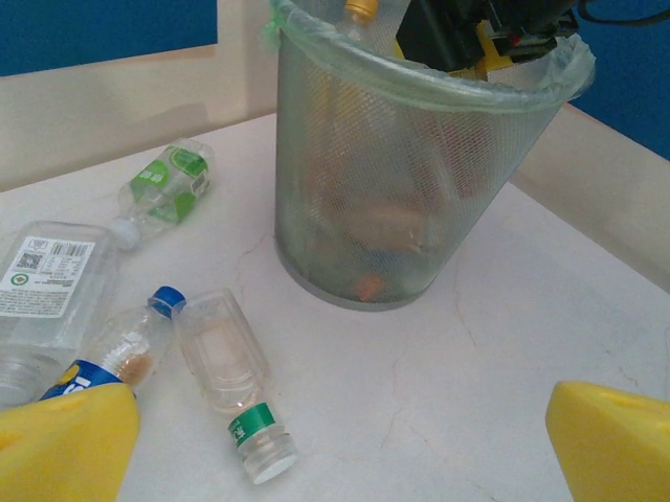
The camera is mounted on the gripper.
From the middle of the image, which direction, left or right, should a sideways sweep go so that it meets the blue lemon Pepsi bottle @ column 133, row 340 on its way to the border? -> left
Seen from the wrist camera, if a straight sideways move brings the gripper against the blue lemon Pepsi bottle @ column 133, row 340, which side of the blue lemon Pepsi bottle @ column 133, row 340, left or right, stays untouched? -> left
